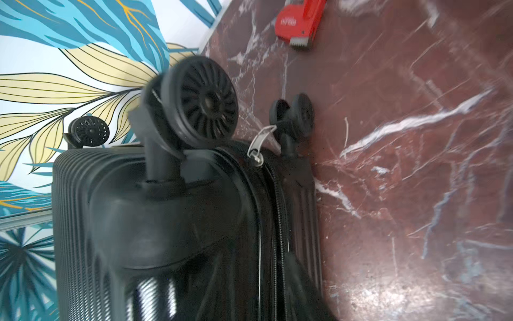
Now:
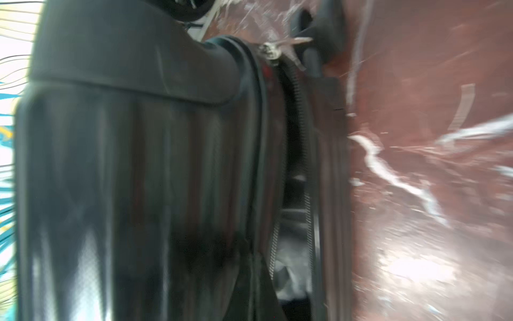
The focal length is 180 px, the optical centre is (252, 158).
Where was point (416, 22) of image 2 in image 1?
[312, 83]
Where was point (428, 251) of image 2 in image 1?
[351, 240]
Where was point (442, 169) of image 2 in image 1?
[346, 175]
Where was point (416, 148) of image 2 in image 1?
[329, 162]
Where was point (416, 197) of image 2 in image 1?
[336, 198]
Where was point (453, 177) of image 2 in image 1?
[352, 179]
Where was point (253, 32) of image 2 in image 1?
hidden
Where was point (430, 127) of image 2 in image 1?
[333, 147]
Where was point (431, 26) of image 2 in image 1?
[320, 86]
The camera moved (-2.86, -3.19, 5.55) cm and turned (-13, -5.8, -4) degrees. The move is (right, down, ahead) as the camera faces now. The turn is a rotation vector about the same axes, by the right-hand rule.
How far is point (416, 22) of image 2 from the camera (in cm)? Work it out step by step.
In image 1: (312, 83)
Lens distortion: small, but non-square pixels can throw off triangulation
Depth ≈ 15.8 cm
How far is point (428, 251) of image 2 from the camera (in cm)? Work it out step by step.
In image 1: (351, 240)
Lens distortion: small, but non-square pixels can throw off triangulation
Depth ≈ 17.7 cm
